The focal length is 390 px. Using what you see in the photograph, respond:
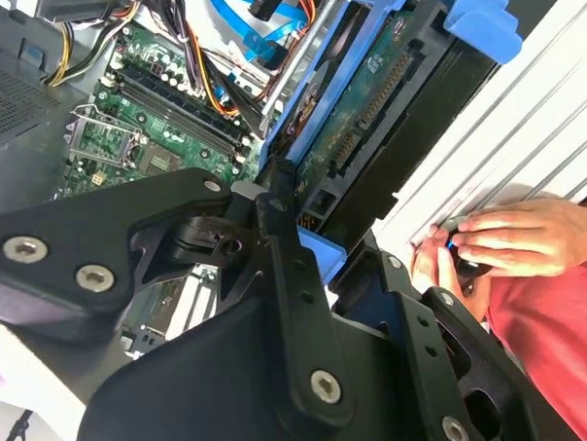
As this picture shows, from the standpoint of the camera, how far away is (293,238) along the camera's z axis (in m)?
0.102

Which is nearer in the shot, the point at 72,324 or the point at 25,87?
the point at 72,324

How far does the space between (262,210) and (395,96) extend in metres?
0.049

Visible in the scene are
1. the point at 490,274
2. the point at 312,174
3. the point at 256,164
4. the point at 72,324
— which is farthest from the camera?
the point at 490,274

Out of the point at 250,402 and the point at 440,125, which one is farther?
the point at 440,125

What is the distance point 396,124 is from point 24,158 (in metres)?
0.352

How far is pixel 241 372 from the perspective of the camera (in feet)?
0.218

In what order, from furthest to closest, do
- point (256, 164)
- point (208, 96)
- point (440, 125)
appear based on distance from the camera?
point (256, 164) > point (208, 96) > point (440, 125)

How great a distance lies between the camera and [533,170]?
0.454m

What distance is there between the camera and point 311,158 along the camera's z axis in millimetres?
140

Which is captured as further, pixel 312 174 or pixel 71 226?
pixel 312 174

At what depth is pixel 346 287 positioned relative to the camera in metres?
0.133

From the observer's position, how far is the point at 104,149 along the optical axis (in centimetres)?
42.8

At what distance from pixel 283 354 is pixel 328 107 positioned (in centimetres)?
10.0

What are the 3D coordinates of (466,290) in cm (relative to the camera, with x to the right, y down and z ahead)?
(22.1, 9.0, 49.4)

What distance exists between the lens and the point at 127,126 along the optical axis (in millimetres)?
412

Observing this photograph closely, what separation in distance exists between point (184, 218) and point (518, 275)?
455 millimetres

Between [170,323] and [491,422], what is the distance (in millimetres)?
405

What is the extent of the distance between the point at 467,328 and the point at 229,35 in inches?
14.45

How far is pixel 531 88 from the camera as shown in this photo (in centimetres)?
40.4

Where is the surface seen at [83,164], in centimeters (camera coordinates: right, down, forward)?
(-24.0, -6.4, 43.4)

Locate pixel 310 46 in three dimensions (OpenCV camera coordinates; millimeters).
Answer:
(11, -113, 249)

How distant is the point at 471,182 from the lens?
0.464 metres
